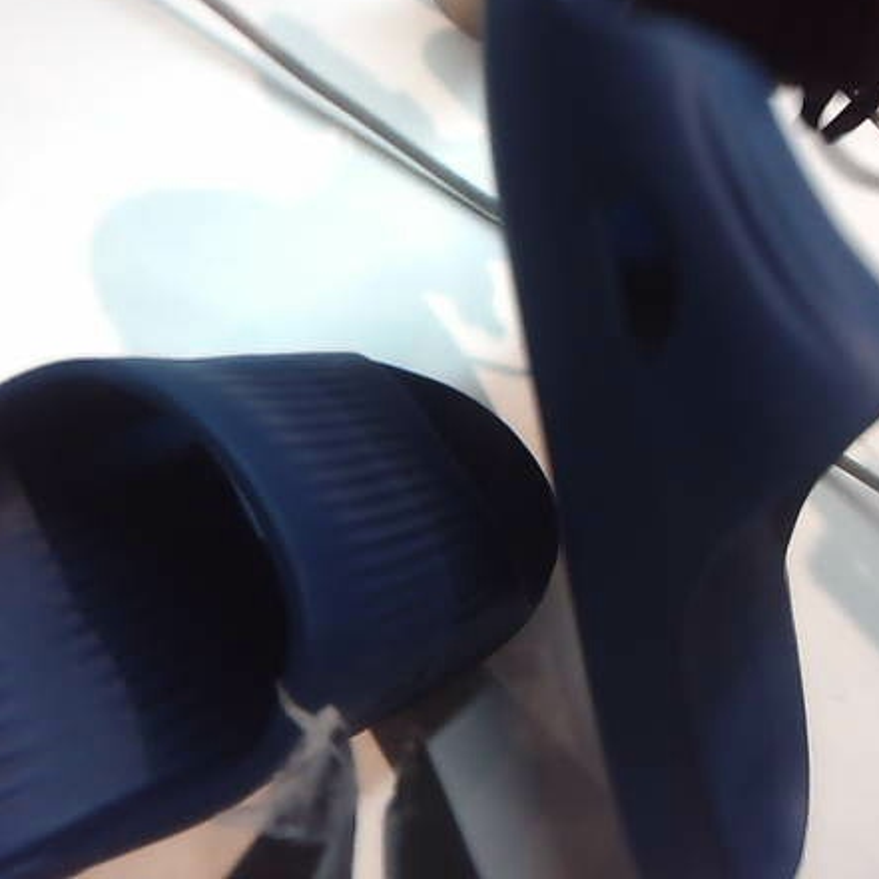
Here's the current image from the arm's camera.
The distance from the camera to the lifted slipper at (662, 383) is 0.193 meters.
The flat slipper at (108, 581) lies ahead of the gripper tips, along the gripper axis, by 0.106 meters.
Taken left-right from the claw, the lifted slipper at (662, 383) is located 0.051 meters to the right.
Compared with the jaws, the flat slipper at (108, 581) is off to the left.
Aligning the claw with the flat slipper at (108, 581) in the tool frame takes 0.077 meters to the left and 0.065 meters down.
